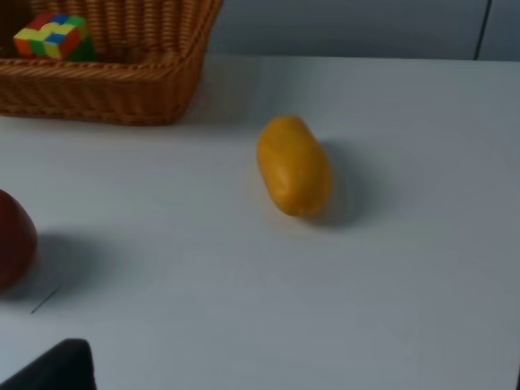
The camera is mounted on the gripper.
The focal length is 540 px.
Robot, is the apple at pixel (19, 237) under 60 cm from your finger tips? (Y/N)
Y
